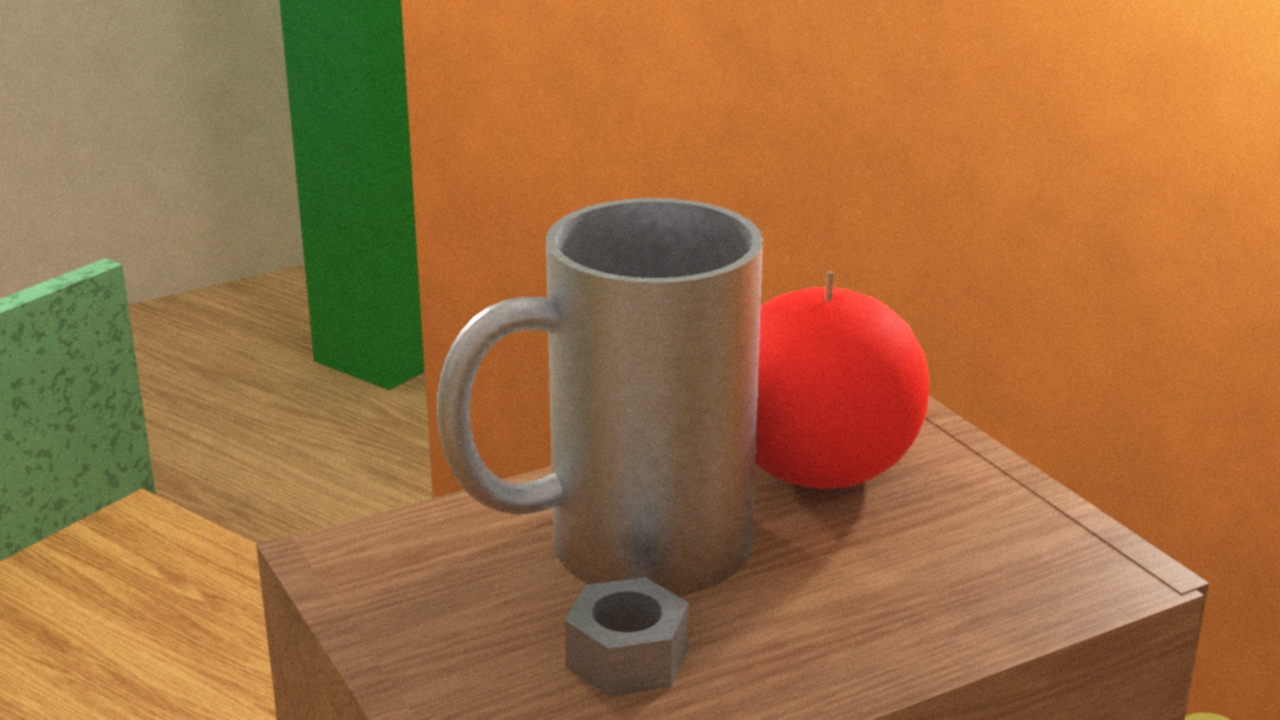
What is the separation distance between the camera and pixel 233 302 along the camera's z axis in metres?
3.328

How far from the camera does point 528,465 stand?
1603 mm

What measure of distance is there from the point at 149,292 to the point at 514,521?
9.540 feet

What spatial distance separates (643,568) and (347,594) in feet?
0.304

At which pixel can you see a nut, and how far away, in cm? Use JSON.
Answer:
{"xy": [626, 652], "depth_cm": 48.6}

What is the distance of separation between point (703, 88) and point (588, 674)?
2.887 ft

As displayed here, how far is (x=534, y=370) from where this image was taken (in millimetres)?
1551

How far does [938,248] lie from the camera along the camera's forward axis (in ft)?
4.090

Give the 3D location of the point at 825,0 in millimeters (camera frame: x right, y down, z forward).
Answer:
(132, -256, 1228)

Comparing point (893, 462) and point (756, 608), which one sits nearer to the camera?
point (756, 608)

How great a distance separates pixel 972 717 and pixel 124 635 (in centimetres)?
82.7

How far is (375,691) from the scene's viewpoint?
49.3cm

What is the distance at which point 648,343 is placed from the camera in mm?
497

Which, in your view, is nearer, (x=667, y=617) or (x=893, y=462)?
(x=667, y=617)

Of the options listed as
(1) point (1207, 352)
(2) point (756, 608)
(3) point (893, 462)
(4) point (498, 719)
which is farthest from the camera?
(1) point (1207, 352)

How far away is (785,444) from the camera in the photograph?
56.4 cm

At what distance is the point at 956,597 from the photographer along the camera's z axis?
1.759ft

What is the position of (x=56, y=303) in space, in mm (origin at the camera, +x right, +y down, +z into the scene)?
(-423, -41, 1251)
